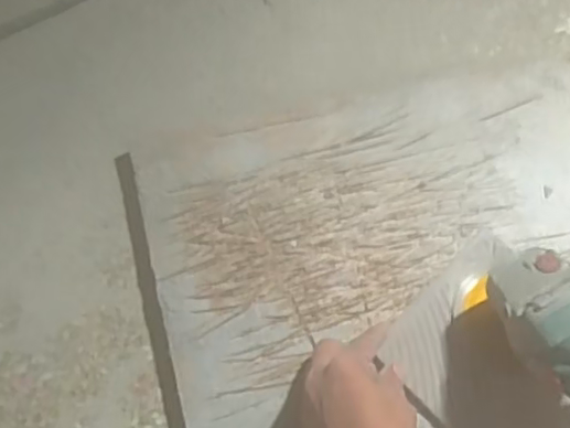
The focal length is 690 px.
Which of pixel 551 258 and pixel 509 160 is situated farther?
pixel 509 160

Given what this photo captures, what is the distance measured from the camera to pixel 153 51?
0.673 metres

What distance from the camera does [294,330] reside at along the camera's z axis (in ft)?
1.820

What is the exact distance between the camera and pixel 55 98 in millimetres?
651

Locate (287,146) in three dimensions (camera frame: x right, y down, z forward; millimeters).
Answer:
(2, -61, 614)

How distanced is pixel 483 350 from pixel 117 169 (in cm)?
35.3

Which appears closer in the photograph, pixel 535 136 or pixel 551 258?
pixel 551 258

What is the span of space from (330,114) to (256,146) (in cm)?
7.5

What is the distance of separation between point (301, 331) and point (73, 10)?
15.88 inches

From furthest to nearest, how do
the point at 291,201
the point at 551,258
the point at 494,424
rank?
1. the point at 291,201
2. the point at 494,424
3. the point at 551,258

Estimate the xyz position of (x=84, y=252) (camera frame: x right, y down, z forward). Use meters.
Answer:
(-0.174, 0.032, 0.598)

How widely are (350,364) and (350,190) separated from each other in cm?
18.1

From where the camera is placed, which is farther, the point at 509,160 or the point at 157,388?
the point at 509,160

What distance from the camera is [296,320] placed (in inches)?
21.95

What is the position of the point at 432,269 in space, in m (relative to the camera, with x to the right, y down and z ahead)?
(0.125, 0.047, 0.579)

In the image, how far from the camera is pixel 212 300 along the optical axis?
22.11 inches

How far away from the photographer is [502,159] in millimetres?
618

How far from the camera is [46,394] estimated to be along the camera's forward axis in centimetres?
55.6

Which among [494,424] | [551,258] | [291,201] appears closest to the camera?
[551,258]

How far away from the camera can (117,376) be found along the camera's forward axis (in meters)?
0.561

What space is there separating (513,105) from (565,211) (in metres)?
0.110

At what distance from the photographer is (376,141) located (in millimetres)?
621

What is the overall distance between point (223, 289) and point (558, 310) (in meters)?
0.260
